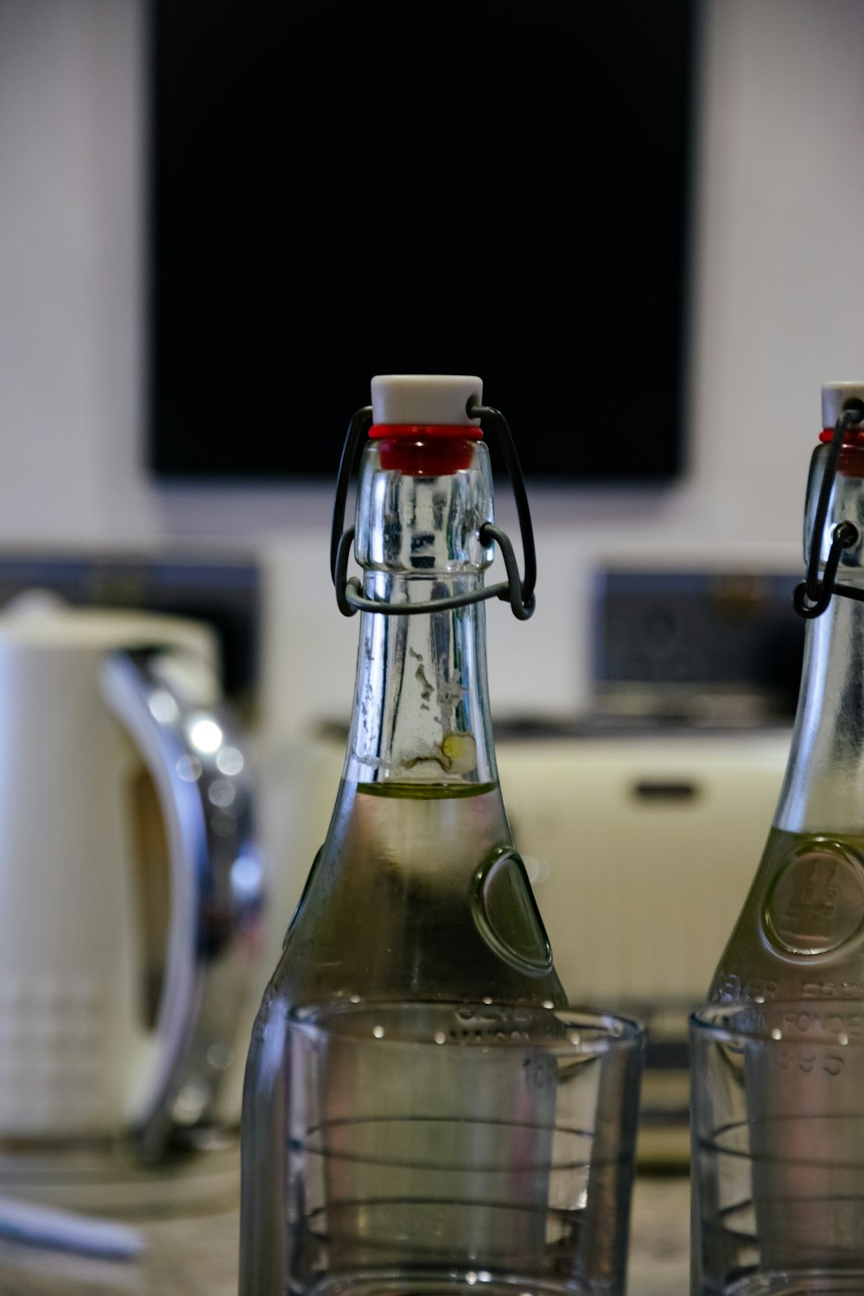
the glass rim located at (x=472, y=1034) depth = 22.1 inches
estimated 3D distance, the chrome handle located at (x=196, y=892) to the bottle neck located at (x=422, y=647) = 17.7 inches
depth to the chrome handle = 41.0 inches
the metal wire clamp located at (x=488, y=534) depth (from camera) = 23.9 inches
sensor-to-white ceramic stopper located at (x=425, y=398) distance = 23.2 inches
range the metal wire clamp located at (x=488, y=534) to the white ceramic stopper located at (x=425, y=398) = 1.5 inches
